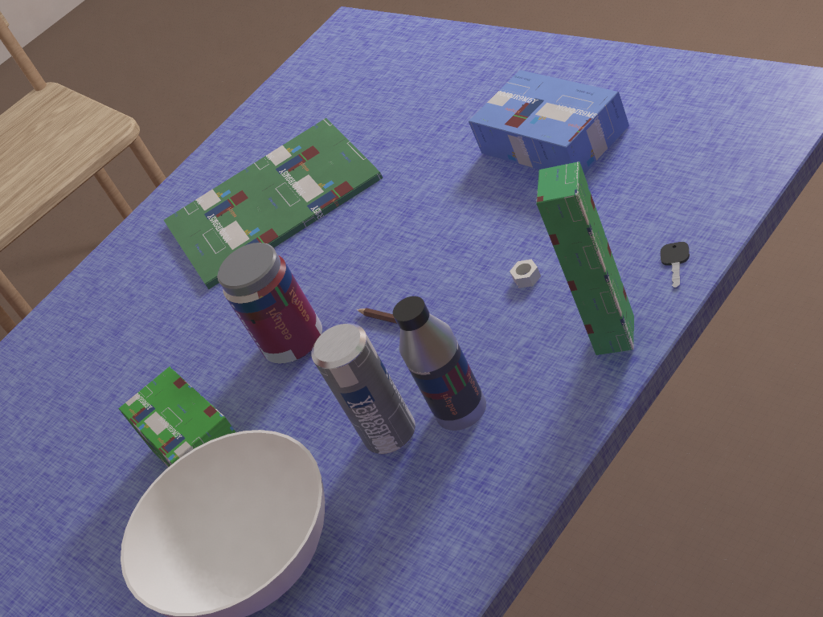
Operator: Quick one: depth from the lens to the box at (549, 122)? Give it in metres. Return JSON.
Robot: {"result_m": 1.40}
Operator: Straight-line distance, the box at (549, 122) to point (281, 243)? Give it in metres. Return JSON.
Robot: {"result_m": 0.35}
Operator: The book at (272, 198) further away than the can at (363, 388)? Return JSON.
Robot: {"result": true}
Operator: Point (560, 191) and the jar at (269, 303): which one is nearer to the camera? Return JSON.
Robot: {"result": "point (560, 191)"}
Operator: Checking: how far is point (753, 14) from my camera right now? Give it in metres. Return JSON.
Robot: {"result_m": 2.85}
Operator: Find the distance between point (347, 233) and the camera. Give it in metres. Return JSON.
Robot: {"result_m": 1.47}
